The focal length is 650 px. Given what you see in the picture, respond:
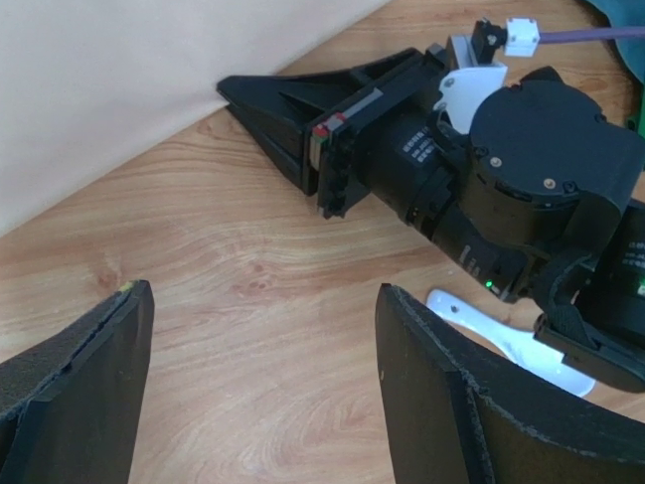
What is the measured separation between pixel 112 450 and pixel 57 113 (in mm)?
293

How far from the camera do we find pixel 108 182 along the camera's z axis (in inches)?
14.41

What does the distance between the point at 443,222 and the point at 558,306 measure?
6.9cm

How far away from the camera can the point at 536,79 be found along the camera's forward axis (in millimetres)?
282

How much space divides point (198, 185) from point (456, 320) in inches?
7.96

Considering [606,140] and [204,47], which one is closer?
[606,140]

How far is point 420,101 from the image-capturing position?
36.9 centimetres

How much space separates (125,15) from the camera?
0.379 m

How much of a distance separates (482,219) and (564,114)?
56mm

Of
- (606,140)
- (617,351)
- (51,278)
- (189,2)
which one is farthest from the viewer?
(189,2)

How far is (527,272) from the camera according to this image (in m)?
0.326

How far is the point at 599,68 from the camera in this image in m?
0.561

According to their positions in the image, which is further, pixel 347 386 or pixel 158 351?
pixel 347 386

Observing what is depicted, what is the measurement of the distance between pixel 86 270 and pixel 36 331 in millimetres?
42

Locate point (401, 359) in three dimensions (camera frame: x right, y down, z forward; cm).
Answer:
(1.4, 2.2, 12.3)

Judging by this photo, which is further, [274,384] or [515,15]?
[515,15]

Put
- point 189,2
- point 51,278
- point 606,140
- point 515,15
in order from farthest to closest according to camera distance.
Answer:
point 515,15
point 189,2
point 51,278
point 606,140

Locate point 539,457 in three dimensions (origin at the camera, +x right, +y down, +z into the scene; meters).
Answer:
(0.020, 0.020, 0.063)

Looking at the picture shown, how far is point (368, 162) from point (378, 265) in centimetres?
10.1

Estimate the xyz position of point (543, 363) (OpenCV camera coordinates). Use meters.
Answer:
(0.158, 0.087, 0.484)

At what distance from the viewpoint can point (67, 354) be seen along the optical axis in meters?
0.096

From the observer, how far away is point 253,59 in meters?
0.415

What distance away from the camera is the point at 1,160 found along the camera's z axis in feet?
1.114
